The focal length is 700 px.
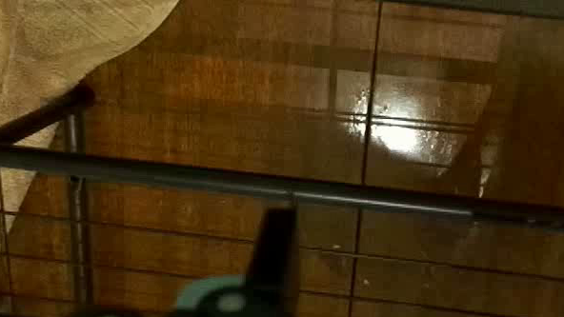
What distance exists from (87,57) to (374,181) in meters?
0.24

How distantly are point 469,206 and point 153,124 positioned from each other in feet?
0.97

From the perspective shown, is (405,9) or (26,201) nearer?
(405,9)

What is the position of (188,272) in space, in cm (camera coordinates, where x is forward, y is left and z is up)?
(62.1, 8.1, -10.0)

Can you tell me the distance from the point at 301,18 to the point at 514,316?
11.88 inches

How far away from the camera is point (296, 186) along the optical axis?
1.310 feet

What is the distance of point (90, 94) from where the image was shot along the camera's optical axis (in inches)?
23.02

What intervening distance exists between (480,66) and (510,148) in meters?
0.07

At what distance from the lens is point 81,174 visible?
427mm

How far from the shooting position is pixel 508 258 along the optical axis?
55.4 cm

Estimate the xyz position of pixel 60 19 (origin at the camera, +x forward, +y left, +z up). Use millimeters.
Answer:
(546, 165, 105)

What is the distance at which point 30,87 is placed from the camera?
57.5 centimetres

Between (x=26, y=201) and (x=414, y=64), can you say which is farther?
(x=26, y=201)

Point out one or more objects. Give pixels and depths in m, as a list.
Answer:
- long dark rail (392, 200): 0.387 m

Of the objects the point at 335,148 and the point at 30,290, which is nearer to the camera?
the point at 335,148

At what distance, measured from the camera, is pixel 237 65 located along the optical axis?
1.807 ft

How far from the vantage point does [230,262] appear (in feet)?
2.00

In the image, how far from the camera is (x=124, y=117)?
0.59 m
